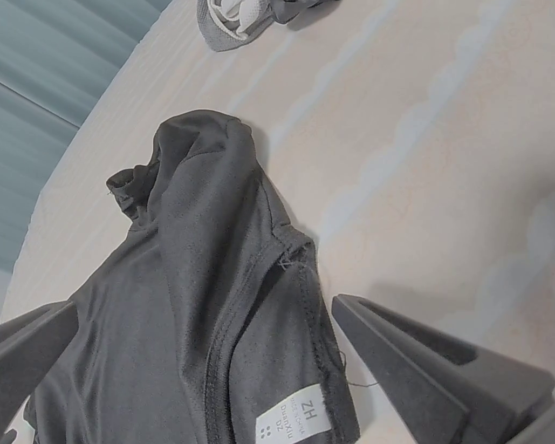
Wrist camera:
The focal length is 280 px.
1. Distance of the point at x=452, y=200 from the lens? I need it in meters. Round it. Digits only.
0.12
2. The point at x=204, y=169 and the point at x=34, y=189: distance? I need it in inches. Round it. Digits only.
74
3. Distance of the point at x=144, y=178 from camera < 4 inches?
nope
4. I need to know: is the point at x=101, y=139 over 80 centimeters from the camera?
nope
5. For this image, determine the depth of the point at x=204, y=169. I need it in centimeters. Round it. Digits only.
19
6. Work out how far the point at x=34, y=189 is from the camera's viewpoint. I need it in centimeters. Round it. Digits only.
135
